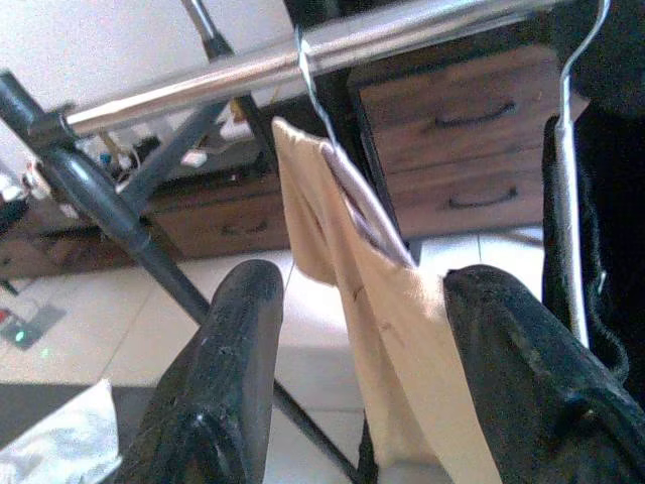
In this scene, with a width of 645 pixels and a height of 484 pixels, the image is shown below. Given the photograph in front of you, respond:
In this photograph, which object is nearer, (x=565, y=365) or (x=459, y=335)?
(x=565, y=365)

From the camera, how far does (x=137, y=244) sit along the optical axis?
1.159ft

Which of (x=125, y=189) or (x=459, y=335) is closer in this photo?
(x=459, y=335)

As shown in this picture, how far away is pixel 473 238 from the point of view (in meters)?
1.017

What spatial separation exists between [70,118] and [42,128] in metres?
0.022

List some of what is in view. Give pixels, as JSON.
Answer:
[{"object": "tan garment", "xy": [388, 343]}]

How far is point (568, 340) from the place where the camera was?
0.068 meters

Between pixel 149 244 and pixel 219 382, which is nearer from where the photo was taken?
pixel 219 382

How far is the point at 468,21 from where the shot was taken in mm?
170

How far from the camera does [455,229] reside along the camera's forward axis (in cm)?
96.3

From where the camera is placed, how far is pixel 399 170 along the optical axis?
2.894ft

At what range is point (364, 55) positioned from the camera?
0.192m

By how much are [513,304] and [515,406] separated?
0.018m

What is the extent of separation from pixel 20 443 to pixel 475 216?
0.940 meters

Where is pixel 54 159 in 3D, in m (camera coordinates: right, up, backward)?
(-0.196, 0.059, -0.295)

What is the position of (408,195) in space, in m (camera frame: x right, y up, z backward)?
(0.184, 0.104, -0.918)

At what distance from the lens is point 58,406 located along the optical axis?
71.1cm

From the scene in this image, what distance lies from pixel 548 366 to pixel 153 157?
38.8 cm
